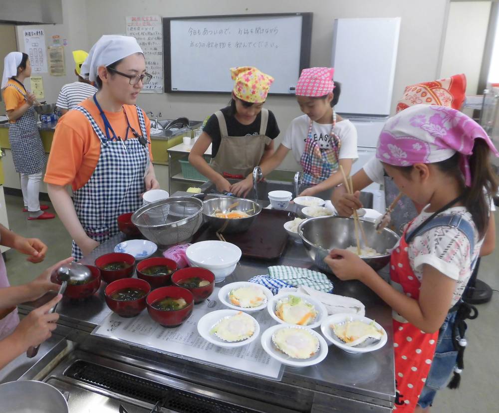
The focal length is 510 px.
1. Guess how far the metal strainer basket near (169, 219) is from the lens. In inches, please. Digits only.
68.2
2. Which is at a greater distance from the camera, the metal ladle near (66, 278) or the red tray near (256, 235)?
red tray
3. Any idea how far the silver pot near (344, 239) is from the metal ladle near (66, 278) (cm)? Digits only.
89.1
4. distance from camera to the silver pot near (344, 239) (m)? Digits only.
1.729
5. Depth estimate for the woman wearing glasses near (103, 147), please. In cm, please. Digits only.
180.0
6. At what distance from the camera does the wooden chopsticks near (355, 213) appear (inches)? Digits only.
64.5
